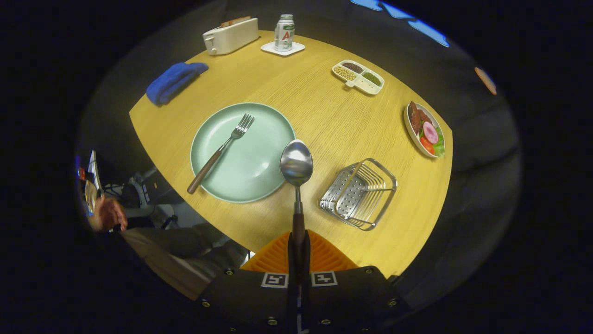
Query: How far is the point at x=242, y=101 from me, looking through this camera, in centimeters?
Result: 30.2cm
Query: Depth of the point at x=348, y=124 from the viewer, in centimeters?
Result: 32.4cm
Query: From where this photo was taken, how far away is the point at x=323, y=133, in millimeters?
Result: 312mm
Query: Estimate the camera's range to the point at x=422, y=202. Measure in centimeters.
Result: 30.5cm
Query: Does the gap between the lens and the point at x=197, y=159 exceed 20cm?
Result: yes
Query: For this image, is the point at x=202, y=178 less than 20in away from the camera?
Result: yes
